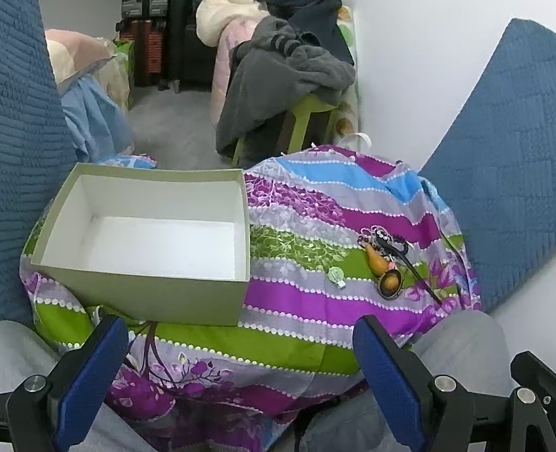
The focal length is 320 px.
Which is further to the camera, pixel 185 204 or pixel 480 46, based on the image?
pixel 480 46

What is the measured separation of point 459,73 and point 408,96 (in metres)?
0.224

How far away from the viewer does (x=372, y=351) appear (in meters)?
0.101

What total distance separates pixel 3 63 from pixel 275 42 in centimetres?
79.0

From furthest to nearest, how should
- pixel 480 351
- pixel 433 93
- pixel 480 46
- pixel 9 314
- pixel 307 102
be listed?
pixel 307 102, pixel 433 93, pixel 480 46, pixel 480 351, pixel 9 314

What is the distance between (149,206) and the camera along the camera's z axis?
1.480 feet

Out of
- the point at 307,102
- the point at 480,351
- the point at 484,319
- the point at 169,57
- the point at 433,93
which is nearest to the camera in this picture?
the point at 480,351

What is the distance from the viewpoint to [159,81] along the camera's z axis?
163.1 cm

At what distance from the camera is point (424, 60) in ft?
2.355

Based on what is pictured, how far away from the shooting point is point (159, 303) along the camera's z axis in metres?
0.330

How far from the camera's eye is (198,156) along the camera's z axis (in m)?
1.303

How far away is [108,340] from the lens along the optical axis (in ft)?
0.294

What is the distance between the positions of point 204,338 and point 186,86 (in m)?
1.683

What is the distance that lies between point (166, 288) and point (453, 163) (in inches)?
23.78

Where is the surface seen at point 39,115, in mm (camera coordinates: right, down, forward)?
(-333, -161, 339)

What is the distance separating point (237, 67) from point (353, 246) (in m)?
0.769

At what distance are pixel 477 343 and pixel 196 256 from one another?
0.408 meters

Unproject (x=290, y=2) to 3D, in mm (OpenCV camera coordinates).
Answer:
(77, -862, 1020)

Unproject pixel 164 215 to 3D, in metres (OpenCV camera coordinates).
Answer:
(-0.175, -0.017, 0.471)

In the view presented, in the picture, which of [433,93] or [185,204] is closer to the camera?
[185,204]

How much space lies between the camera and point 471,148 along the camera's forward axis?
1.810 feet

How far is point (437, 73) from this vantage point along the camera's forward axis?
2.211ft

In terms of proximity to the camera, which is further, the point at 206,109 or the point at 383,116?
the point at 206,109
